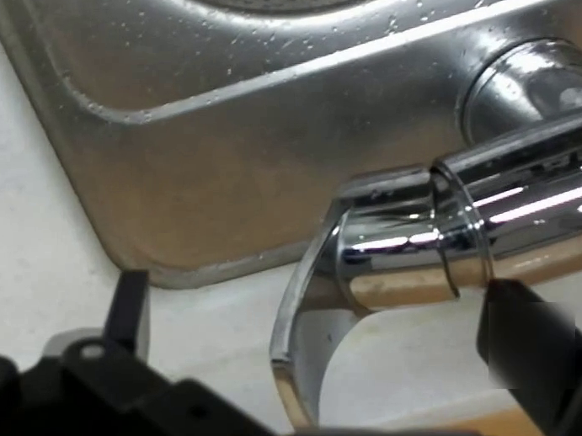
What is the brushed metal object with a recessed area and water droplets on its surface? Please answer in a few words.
A stainless steel sink
Which would the camera see as farther away: pixel (274, 84) or pixel (477, 286)? Reply in plain English.
Comparing pixel (274, 84) with pixel (477, 286), the object at greater depth is pixel (274, 84).
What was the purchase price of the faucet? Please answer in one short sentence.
The price of the faucet cannot be determined from the photo.
Please compute the straight-line distance between the handle seen at (304, 335) and pixel (416, 255). Reply in plain English.
In the real scene, the handle seen at (304, 335) and pixel (416, 255) are separated by 4.4 cm, point to point.
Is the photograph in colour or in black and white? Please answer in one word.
Colour
